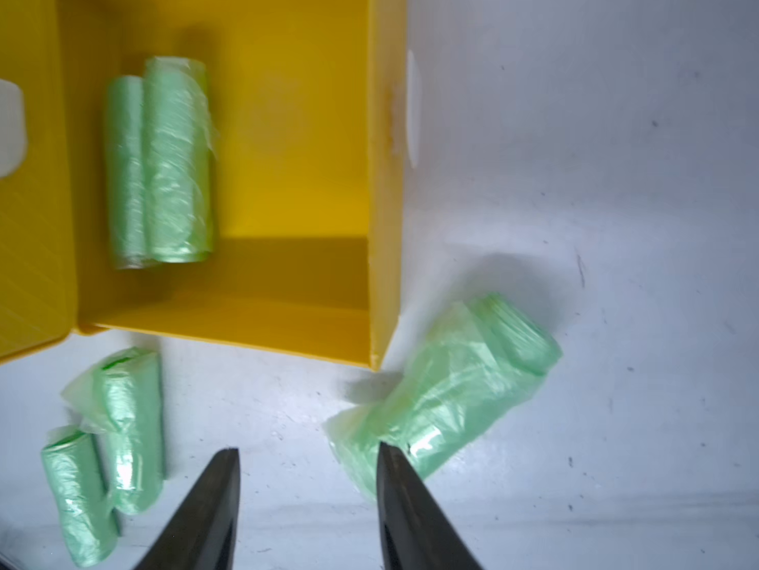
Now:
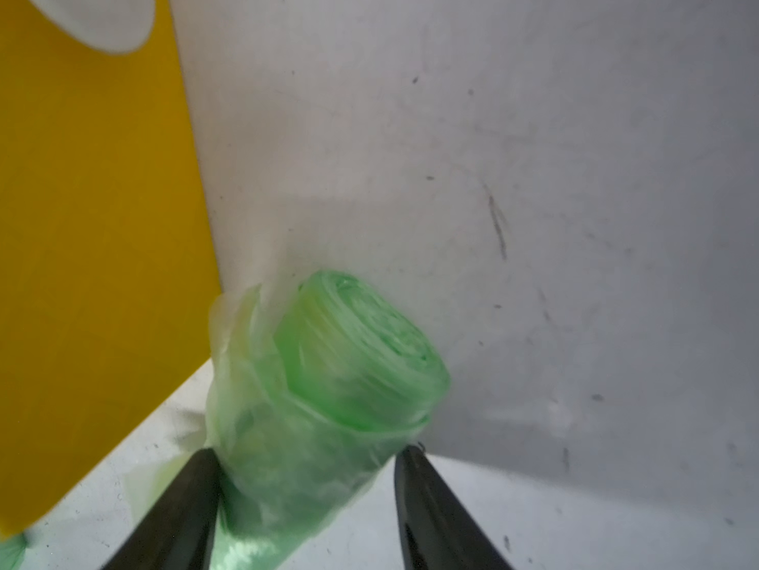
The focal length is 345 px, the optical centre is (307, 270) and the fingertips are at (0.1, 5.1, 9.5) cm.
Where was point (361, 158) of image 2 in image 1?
[506, 227]
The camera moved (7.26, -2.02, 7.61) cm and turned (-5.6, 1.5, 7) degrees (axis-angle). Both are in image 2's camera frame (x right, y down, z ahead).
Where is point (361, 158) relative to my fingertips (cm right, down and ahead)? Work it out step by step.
Match in image 1: (506, 227)
Lens distortion: small
With the camera's turn undone = (506, 227) rotated by (5.6, -1.5, -7) degrees = (489, 169)
Parallax in x = 489 - 361 = 128 px
Pixels from centre = 489 - 307 = 182 px
Depth = (focal length × move right - pixels from centre × move ahead) / parallax = (345 × 7.26 - 182 × 7.61) / 128 = (2504.7 - 1385.02) / 128 = 1119.68 / 128 = 8.7 cm
Right of the camera ≈ 1.4 cm
Down from the camera ≈ -2.6 cm
From the fingertips = (right, down, depth) - fingertips = (1.4, -2.6, 8.7) - (0.1, 5.1, 9.5) = (1.3, -7.7, -0.8) cm
Between the fingers? no
